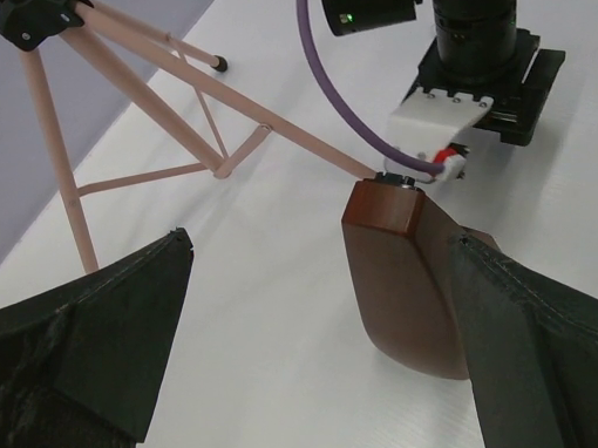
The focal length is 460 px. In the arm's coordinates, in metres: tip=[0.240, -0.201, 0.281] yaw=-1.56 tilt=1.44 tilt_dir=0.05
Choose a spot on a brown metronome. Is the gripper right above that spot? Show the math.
Brown metronome: pixel (400, 233)
Where the gripper would land: (433, 370)
Offset right in the picture ≈ 0.013 m (measured parallel to the ground, though from here the point appears left of the landing spot)
Offset up in the picture ≈ 0.034 m
Picture right, in the arm's axes = (cos(yaw), sin(yaw)) = (cos(-1.56), sin(-1.56)) = (0.011, -1.000)
Picture up, in the arm's axes = (-sin(yaw), cos(yaw)) = (1.000, 0.011)
Move = offset right × picture right + offset up × picture up = 0.013 × (0.011, -1.000) + 0.034 × (1.000, 0.011) = (0.034, -0.013) m
Goal = tip + move = (0.240, -0.201) + (0.034, -0.013) = (0.274, -0.214) m
Length of the move = √(0.034² + (-0.013)²) = 0.036 m
Lined up (within 0.02 m)? 0.036 ≥ 0.02, so no
